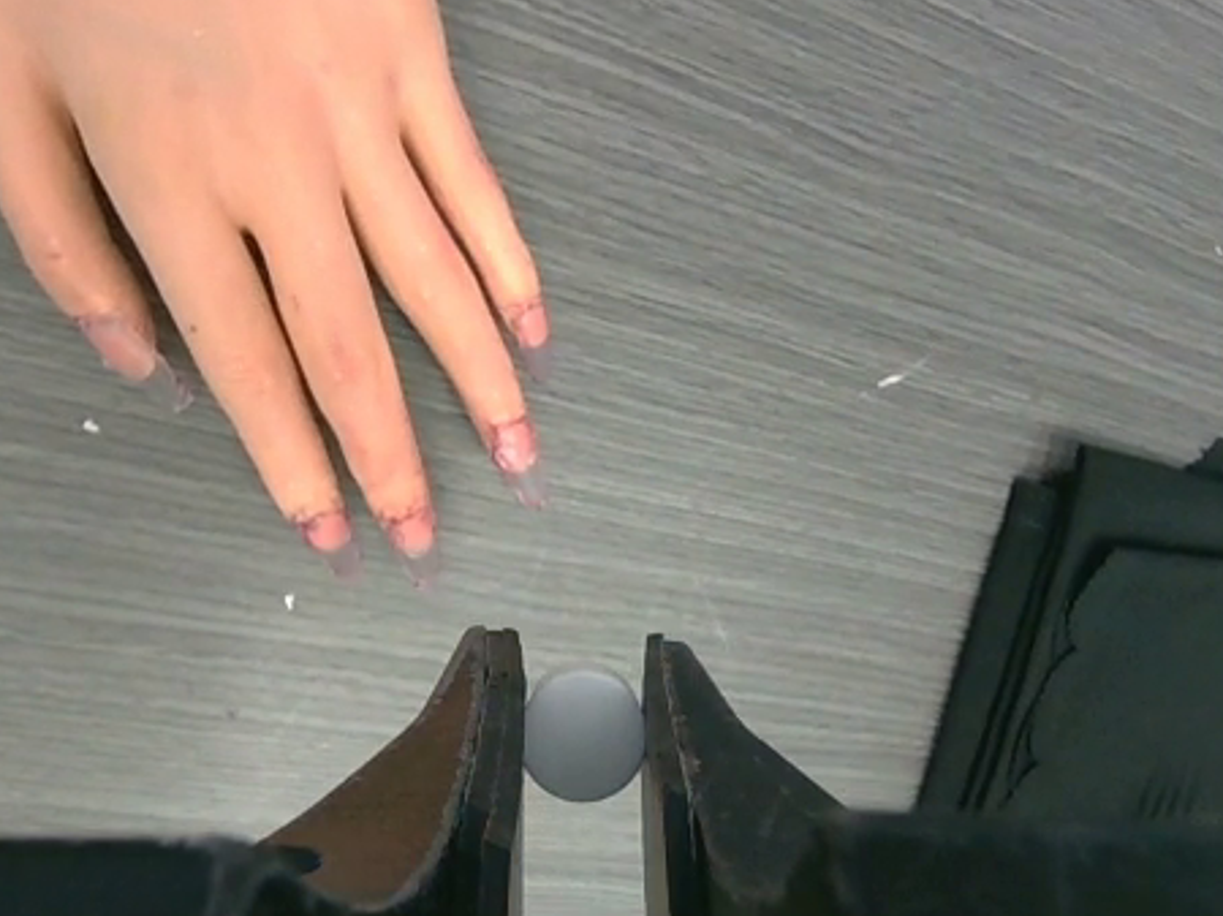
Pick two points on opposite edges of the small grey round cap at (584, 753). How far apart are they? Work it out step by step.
Real size ≈ 1.6 cm
Edge pixels: (584, 670), (584, 800)
Size in pixels = 800 - 670 = 130 px
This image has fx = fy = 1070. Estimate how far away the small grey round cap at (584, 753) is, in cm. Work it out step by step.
Distance = focal length * real size / size in pixels = 1070 * 1.6 / 130 = 13.2 cm
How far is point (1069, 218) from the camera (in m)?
0.28
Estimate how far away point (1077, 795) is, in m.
0.32
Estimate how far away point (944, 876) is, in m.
0.03
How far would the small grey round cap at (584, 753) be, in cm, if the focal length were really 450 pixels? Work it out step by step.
Distance = focal length * real size / size in pixels = 450 * 1.6 / 130 = 5.5 cm
